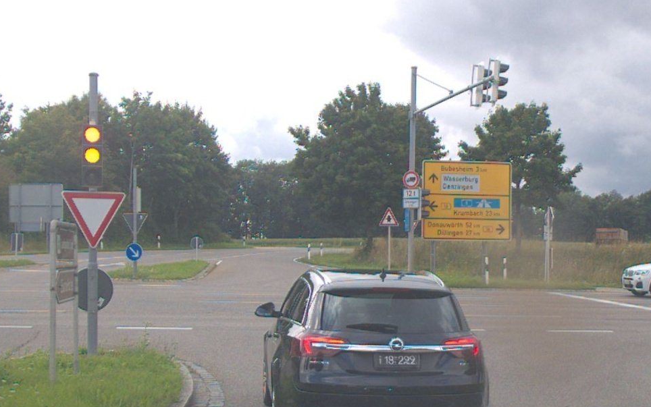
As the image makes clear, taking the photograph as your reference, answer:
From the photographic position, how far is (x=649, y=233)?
55.5 meters

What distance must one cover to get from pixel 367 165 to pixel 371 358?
5962 centimetres

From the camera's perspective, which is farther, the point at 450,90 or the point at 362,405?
the point at 450,90

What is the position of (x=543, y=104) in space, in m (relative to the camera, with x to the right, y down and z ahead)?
(11.56, -4.98, 57.42)

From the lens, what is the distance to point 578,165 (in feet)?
191

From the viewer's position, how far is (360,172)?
223ft

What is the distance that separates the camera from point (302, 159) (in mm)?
72082

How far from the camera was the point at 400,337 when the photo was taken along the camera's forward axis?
27.3ft

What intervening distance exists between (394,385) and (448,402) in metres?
0.47

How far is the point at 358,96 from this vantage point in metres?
73.0

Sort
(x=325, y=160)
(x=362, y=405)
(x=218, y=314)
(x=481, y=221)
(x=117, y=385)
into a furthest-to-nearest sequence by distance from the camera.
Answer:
(x=325, y=160), (x=481, y=221), (x=218, y=314), (x=117, y=385), (x=362, y=405)

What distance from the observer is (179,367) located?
13.9 m

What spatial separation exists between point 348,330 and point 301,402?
25.0 inches

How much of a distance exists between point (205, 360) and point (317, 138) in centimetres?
5405

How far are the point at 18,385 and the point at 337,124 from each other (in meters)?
60.0

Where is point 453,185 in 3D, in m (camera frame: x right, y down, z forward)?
(4.76, -0.65, 40.31)

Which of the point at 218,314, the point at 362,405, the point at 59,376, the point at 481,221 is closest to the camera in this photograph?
the point at 362,405

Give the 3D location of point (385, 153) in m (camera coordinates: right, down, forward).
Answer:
(3.86, -3.04, 69.55)

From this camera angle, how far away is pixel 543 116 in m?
57.2

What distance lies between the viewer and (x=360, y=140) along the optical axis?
68705 millimetres

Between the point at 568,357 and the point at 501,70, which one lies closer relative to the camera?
the point at 568,357

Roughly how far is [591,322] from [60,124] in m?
58.2

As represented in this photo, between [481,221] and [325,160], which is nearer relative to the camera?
[481,221]
